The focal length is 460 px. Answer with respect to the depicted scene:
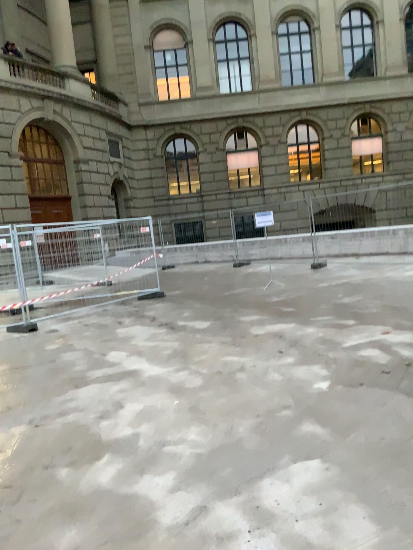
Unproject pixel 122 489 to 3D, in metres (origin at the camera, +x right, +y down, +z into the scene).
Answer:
(-0.48, 1.27, 2.63)

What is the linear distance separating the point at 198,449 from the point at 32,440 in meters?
1.36

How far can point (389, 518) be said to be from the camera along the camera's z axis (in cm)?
214

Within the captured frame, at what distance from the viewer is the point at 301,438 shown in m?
3.02

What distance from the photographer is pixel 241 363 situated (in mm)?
4875

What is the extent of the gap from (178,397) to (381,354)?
206 cm

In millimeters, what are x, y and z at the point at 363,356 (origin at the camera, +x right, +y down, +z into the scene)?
(1572, 874, 4543)

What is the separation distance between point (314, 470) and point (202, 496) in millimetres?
657

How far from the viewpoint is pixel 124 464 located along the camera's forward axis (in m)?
2.94

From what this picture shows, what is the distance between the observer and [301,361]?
4672mm

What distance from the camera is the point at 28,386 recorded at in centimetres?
490

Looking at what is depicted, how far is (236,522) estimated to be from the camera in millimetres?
2215

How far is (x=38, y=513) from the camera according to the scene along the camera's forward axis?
8.15ft

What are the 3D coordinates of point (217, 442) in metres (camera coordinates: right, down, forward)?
(0.08, 1.18, 3.10)

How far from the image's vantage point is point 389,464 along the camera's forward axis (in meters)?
2.59
